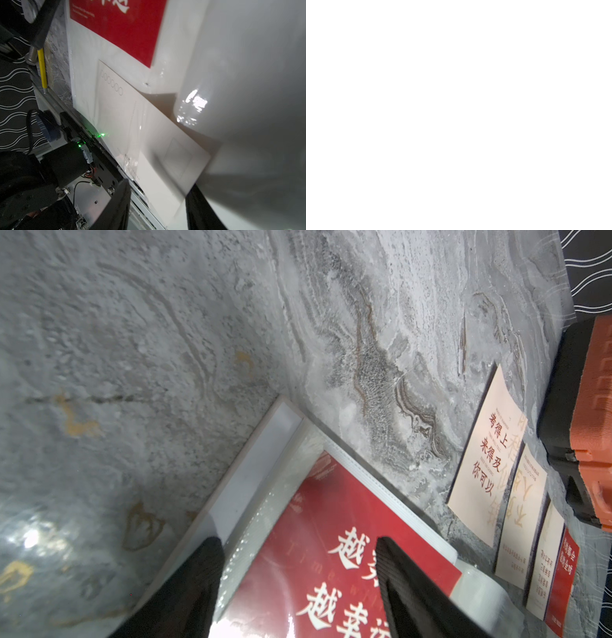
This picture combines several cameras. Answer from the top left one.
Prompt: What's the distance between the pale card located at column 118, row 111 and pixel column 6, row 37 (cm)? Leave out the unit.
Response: 10.5

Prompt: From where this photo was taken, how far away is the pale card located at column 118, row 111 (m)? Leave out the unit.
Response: 0.141

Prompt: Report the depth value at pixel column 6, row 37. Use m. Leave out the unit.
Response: 0.111

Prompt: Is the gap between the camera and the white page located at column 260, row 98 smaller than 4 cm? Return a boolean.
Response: false

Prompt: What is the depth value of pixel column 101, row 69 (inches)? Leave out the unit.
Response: 5.4

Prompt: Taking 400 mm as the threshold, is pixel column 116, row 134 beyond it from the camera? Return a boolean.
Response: false

